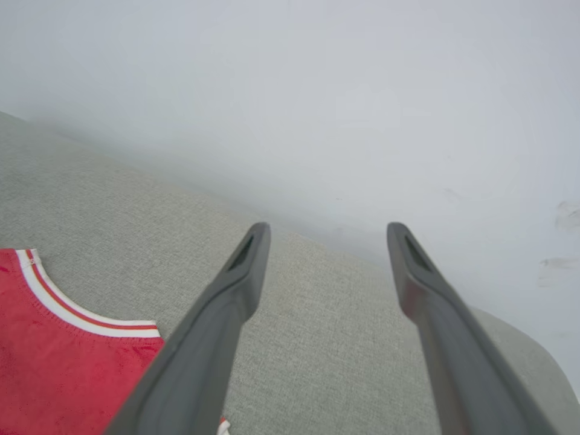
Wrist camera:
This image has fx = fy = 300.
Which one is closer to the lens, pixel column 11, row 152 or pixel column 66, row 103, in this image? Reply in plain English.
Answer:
It's pixel column 11, row 152.
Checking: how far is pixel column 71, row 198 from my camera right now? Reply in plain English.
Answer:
Approximately 37.6 cm.
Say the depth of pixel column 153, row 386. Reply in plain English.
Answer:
Pixel column 153, row 386 sits about 5.9 cm away.
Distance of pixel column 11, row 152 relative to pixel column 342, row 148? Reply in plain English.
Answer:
Around 47.4 cm.
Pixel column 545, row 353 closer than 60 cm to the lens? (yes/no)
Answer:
yes
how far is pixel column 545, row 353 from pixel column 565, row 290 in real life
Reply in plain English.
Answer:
Around 18.3 cm, point to point.
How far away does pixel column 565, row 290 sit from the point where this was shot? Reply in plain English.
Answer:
Roughly 43.6 cm.
